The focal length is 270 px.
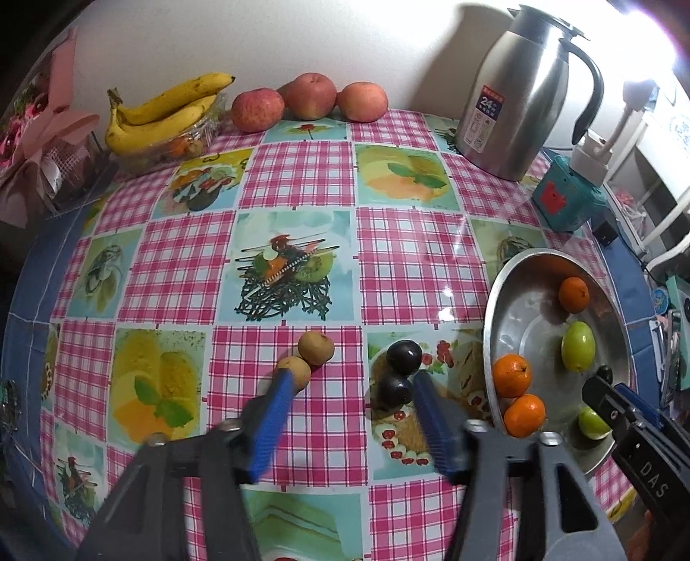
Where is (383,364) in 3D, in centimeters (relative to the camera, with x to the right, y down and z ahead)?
(2.5, 4.5, 19.6)

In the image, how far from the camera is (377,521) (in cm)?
14.5

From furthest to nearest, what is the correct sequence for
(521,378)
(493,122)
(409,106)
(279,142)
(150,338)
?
(409,106) > (279,142) > (493,122) > (150,338) > (521,378)

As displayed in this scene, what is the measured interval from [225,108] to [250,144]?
12.2cm

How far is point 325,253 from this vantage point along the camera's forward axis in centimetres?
23.0

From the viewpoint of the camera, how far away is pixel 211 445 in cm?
6.4

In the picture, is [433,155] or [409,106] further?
[409,106]

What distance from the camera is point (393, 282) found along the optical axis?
223 mm

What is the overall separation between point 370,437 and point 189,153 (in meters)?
0.402

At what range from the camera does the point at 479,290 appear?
0.226 metres

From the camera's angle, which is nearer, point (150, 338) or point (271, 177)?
point (150, 338)

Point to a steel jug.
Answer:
(526, 95)

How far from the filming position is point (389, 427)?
0.177 metres

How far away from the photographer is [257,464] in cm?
6.6

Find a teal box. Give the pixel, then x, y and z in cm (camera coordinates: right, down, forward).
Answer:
[565, 203], at (27.0, -12.6, 23.1)

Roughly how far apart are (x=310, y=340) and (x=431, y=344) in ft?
0.314

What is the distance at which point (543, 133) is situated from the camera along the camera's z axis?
0.224 meters

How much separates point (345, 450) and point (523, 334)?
0.619 feet

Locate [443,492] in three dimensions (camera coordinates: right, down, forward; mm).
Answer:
(71, 144, 156)
